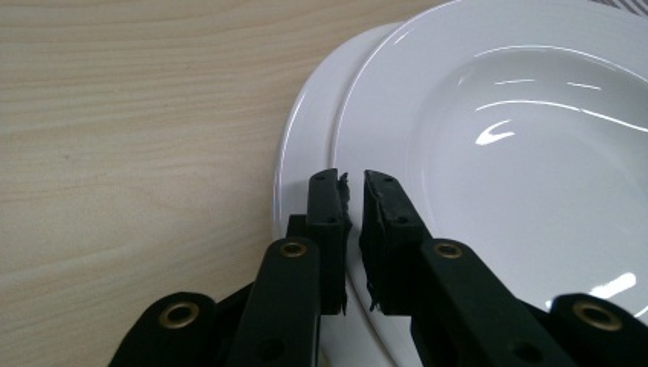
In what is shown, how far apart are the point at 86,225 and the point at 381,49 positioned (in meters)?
0.139

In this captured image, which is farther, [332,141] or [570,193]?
[570,193]

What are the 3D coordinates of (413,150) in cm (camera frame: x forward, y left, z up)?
(14.1, -3.8, 1.4)

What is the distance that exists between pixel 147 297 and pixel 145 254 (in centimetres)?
1.7

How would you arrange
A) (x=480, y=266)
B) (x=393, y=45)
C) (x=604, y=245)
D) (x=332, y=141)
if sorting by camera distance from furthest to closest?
(x=604, y=245) → (x=393, y=45) → (x=332, y=141) → (x=480, y=266)

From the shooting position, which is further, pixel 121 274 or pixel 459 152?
pixel 459 152

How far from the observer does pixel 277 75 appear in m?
0.190

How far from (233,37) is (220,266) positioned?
0.134 metres

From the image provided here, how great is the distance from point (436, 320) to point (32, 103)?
184mm

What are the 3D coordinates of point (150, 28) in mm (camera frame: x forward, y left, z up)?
(182, 96, 86)

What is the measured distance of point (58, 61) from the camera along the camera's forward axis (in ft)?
0.521

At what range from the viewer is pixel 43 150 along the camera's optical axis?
139mm

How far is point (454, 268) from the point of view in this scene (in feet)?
0.218

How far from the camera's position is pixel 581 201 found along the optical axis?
0.557 ft

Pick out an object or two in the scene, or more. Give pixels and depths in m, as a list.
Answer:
- top plate (518,153): 0.173 m

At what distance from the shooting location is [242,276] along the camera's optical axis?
13.8 centimetres

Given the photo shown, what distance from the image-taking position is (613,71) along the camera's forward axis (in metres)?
0.170

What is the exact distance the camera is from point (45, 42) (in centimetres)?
16.2
